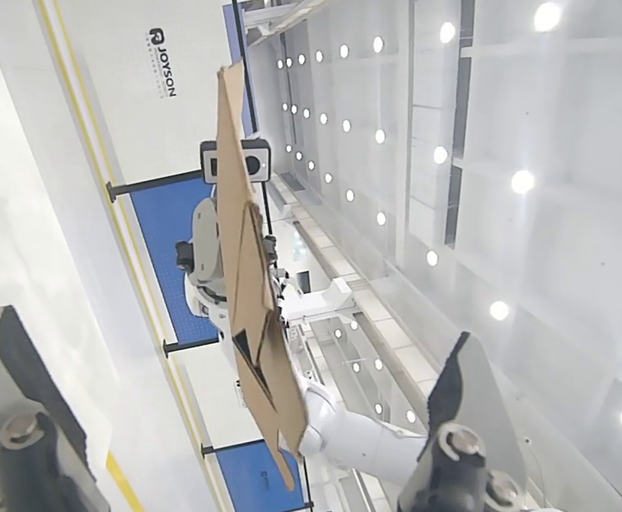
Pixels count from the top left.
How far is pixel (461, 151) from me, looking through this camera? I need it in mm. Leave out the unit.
5117
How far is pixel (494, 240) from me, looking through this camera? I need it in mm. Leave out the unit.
4771
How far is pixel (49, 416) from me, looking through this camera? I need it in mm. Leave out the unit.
70
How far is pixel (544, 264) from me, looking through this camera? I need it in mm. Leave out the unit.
4203
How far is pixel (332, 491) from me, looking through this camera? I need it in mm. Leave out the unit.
5205
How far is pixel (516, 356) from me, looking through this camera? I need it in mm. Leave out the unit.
4637
